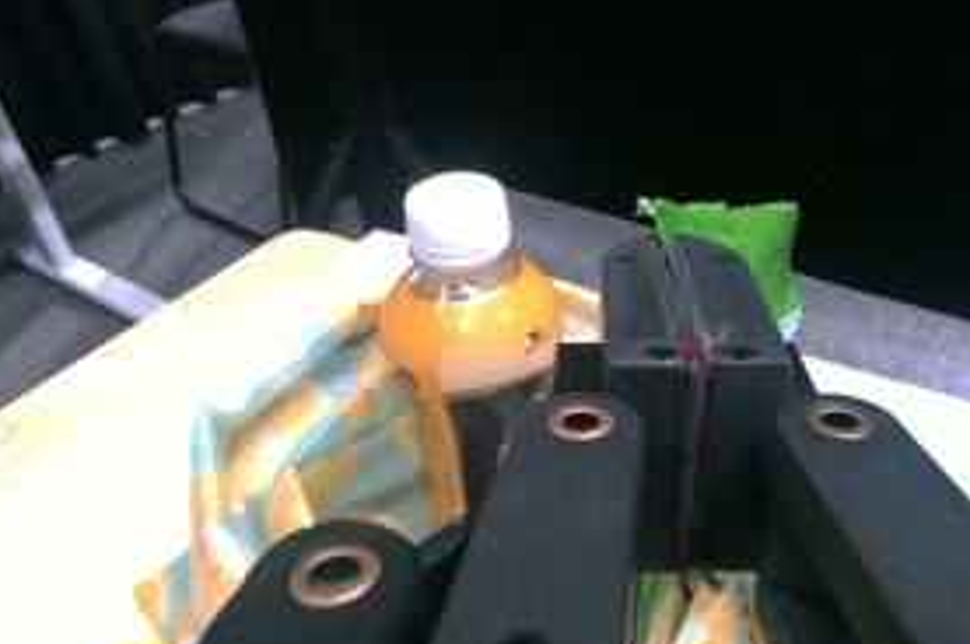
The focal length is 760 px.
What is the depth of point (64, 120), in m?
1.966
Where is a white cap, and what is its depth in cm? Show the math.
Location: (456, 225)
Edge pixels: (407, 218), (509, 218)
Apparent size = 509 - 407 = 102 px
Physical size ≈ 3.0 cm
Distance from the camera = focal length × physical size / apparent size = 760 × 3.0 / 102 = 22.4 cm
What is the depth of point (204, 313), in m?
0.487
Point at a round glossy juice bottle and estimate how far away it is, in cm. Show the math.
Location: (474, 316)
Edge pixels: (391, 363), (561, 319)
Apparent size = √((561 - 391)² + (363 - 319)²) = 176 px
Physical size ≈ 5.5 cm
Distance from the camera = focal length × physical size / apparent size = 760 × 5.5 / 176 = 23.8 cm
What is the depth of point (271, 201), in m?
1.832
